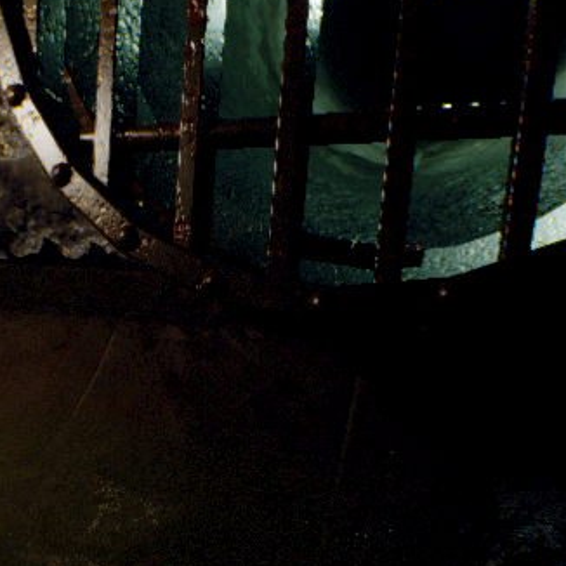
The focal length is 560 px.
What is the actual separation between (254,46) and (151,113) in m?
2.15

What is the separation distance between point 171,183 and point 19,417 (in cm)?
133

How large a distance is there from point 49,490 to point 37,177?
5.49 ft

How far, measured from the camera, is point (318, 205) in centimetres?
353

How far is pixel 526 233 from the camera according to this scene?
4.83 feet

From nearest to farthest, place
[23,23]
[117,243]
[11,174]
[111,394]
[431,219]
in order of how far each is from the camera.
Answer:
[117,243] < [23,23] < [111,394] < [11,174] < [431,219]

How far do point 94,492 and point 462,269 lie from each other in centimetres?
172

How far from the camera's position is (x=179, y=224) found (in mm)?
1705

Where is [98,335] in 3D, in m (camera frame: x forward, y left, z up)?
(2.79, 0.98, -0.28)

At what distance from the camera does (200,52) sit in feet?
5.64

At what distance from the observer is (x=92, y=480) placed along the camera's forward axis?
2.10m

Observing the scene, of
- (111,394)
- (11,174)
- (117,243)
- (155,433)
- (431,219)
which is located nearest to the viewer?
(117,243)

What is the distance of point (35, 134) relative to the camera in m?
1.80

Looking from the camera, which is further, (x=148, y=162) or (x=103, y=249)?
(x=103, y=249)

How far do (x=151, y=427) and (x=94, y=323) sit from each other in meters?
0.78

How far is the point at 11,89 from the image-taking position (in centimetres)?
180

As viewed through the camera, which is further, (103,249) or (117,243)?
(103,249)

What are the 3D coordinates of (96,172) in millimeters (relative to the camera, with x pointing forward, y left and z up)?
(1789, 608, 346)

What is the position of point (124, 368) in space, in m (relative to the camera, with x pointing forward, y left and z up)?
(2.63, 0.79, -0.43)

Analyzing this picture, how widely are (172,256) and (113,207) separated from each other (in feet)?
0.83

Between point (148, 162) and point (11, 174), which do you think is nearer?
point (148, 162)

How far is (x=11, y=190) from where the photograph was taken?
298cm

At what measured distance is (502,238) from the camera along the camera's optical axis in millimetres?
1523
